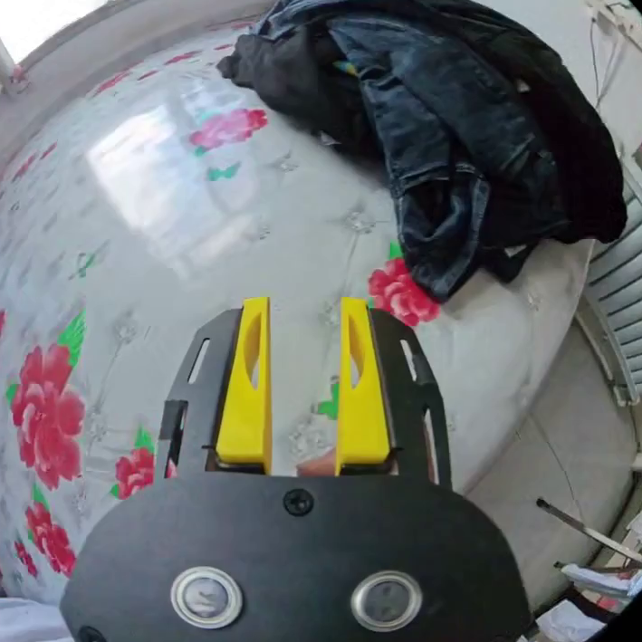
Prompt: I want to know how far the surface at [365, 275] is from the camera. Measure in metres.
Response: The depth is 0.261 metres.

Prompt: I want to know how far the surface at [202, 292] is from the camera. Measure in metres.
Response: The depth is 0.250 metres.

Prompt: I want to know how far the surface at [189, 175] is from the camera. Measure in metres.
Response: The depth is 0.306 metres.

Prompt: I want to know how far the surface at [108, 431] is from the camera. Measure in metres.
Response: The depth is 0.199 metres.

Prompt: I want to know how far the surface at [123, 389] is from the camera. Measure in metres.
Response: The depth is 0.214 metres.

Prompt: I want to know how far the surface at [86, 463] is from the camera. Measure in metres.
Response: The depth is 0.183 metres.

